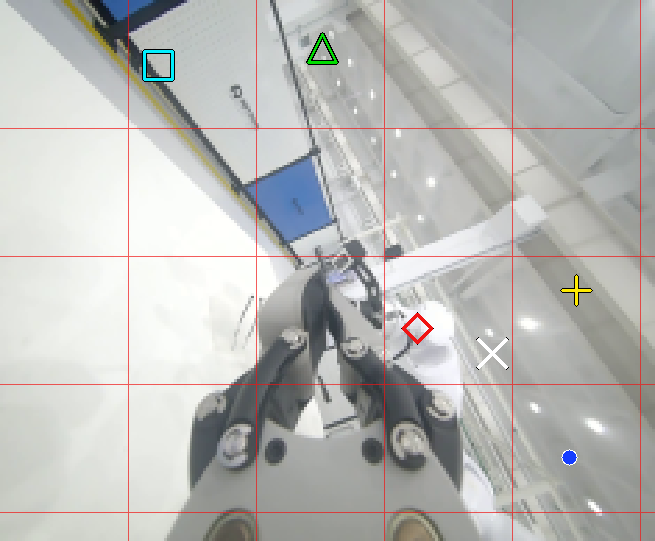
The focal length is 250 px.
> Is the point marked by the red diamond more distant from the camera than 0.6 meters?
No
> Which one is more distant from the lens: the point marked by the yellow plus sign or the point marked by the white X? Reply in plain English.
The point marked by the white X, it's more distant.
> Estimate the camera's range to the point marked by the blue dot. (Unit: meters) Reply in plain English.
That's 2.89 meters.
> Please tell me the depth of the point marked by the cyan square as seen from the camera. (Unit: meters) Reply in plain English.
Close to 1.52 meters.
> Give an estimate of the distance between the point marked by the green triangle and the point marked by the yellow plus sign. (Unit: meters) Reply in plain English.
Around 6.53 meters.
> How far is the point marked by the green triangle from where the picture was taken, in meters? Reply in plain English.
5.05 meters, roughly.
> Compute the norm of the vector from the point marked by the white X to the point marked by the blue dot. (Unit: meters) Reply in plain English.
Close to 1.62 meters.
